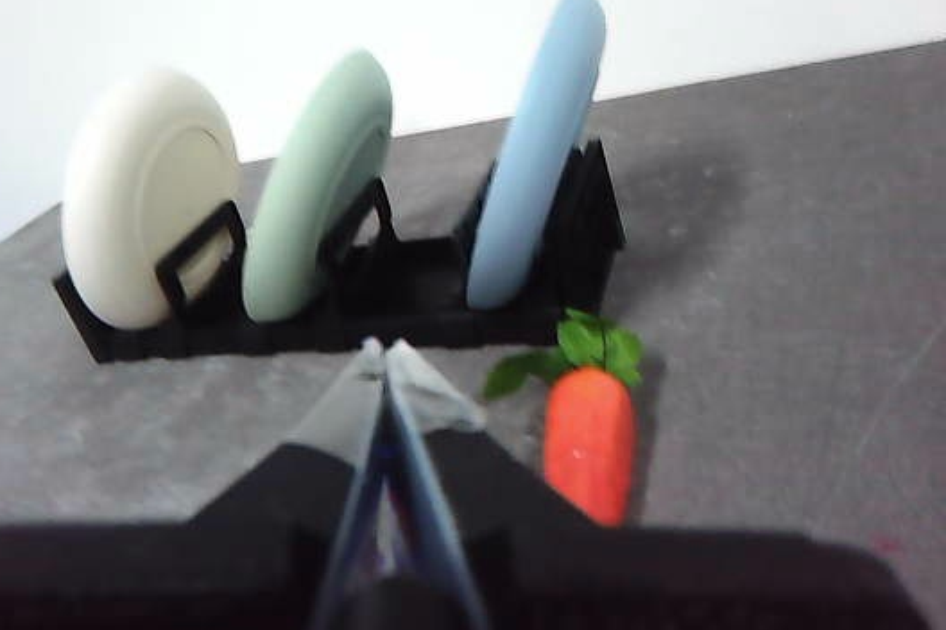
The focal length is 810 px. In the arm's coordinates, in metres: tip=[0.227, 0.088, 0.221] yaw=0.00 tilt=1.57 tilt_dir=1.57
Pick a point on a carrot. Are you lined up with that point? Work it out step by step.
Carrot: pixel (590, 441)
Going straight down, the gripper lands: below the picture
Gap right in the picture ≈ 0.047 m
Gap up in the picture ≈ 0.180 m
Picture right, in the arm's axes = (cos(yaw), sin(yaw)) = (cos(0.00), sin(0.00)) = (1.000, 0.000)
Picture up, in the arm's axes = (-sin(yaw), cos(yaw)) = (0.000, 1.000)
Move = gap right · picture right + gap up · picture up = 0.047 · (1.000, 0.000) + 0.180 · (0.000, 1.000) = (0.047, 0.180) m
New position = tip + move = (0.227, 0.088) + (0.047, 0.180) = (0.274, 0.268) m
Length of the move = √(0.047² + 0.180²) = 0.186 m
Lined up (within 0.02 m)? 0.186 ≥ 0.02, so no
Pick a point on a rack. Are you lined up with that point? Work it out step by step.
Rack: pixel (339, 296)
Going straight down, the gripper lands: below the picture
Gap right in the picture ≈ -0.077 m
Gap up in the picture ≈ 0.372 m
Picture right, in the arm's axes = (cos(yaw), sin(yaw)) = (cos(0.00), sin(0.00)) = (1.000, 0.000)
Picture up, in the arm's axes = (-sin(yaw), cos(yaw)) = (0.000, 1.000)
Move = gap right · picture right + gap up · picture up = -0.077 · (1.000, 0.000) + 0.372 · (0.000, 1.000) = (-0.077, 0.372) m
New position = tip + move = (0.227, 0.088) + (-0.077, 0.372) = (0.150, 0.460) m
Length of the move = √((-0.077)² + 0.372²) = 0.380 m
Lined up (within 0.02 m)? 0.380 ≥ 0.02, so no
